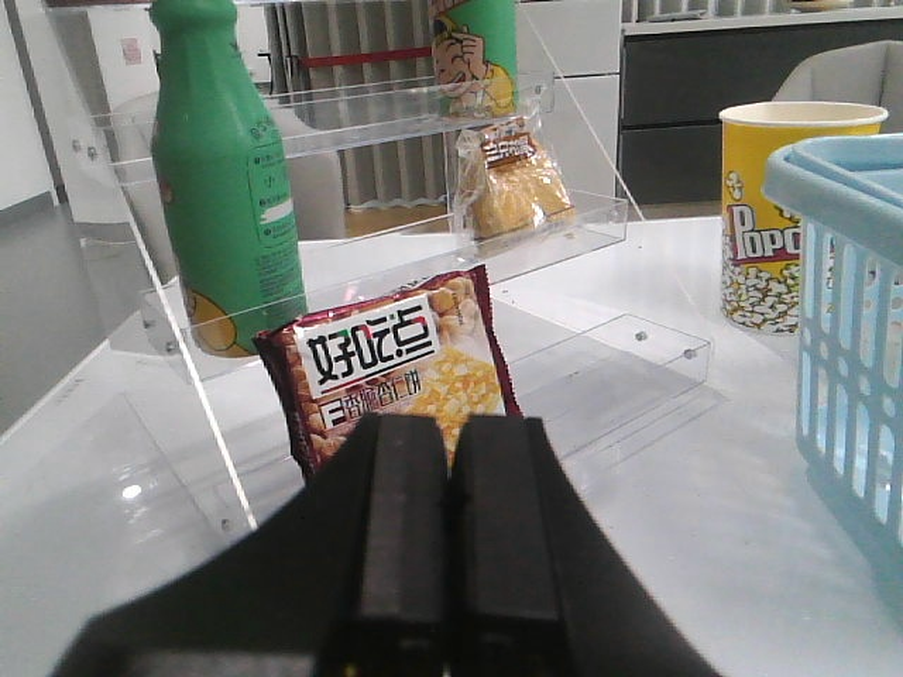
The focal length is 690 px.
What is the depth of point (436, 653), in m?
0.071
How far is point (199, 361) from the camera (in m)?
0.380
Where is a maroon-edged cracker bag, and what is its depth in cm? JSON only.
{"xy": [388, 367], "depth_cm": 37.1}
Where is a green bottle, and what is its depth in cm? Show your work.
Pixel: (227, 185)
Opposite edges: (160, 185), (286, 162)
Span in the image = √((286 − 160)² + (185 − 162)²) = 128 px
Real span ≈ 6.4 cm
Depth = focal length × real span / span in the image = 690 × 6.4 / 128 = 34.5 cm
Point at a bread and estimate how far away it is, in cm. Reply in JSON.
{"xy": [515, 185], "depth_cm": 48.7}
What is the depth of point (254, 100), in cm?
35.3
